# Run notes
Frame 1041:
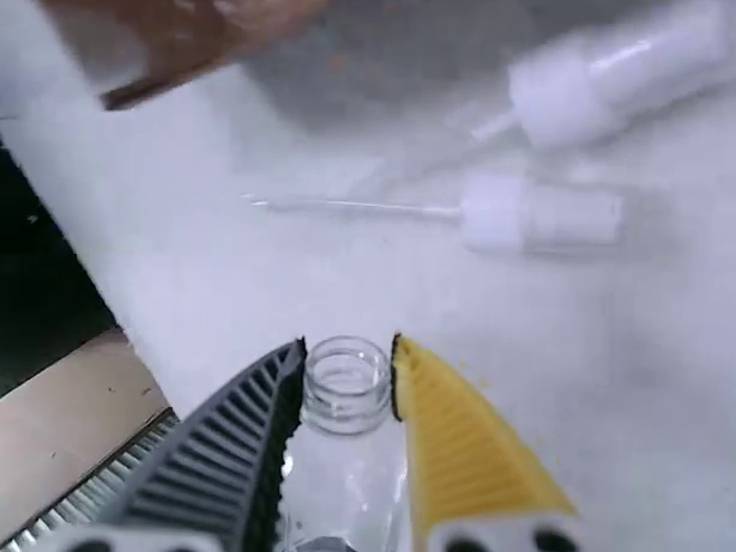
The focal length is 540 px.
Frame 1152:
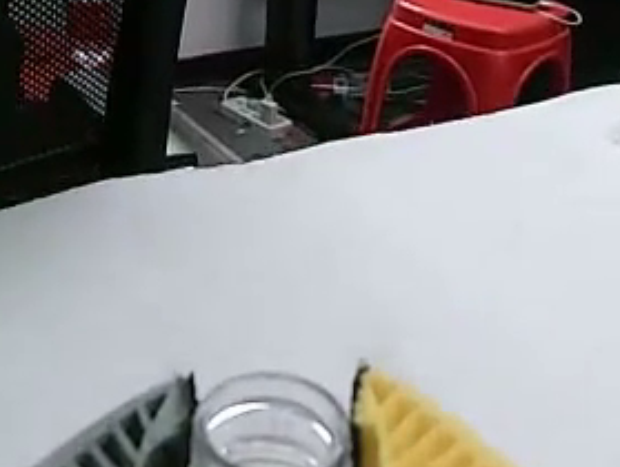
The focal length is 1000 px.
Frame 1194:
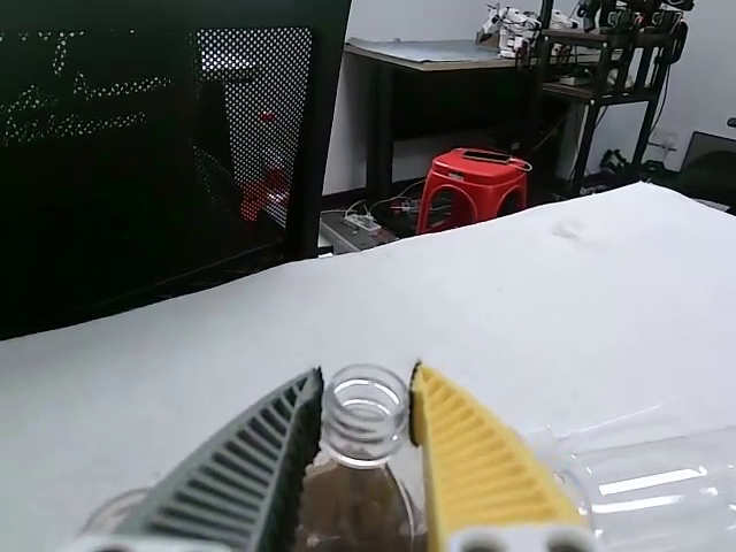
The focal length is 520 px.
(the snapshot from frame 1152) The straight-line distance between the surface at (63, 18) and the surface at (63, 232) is 145 mm.
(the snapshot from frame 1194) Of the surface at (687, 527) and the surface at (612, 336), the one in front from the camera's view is the surface at (687, 527).
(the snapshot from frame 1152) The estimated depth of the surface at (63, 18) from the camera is 468 mm.
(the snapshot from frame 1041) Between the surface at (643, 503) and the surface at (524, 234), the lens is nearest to the surface at (524, 234).
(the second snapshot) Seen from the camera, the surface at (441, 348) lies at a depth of 323 mm.
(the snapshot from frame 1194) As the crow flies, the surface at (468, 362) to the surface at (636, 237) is 246 mm.
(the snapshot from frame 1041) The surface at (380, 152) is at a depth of 177 mm.
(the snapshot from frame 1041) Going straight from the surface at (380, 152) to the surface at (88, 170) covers 213 mm.
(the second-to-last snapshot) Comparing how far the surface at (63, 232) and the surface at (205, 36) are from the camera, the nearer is the surface at (63, 232).
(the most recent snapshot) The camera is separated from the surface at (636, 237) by 454 mm.
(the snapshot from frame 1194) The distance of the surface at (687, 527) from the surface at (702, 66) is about 2345 mm.
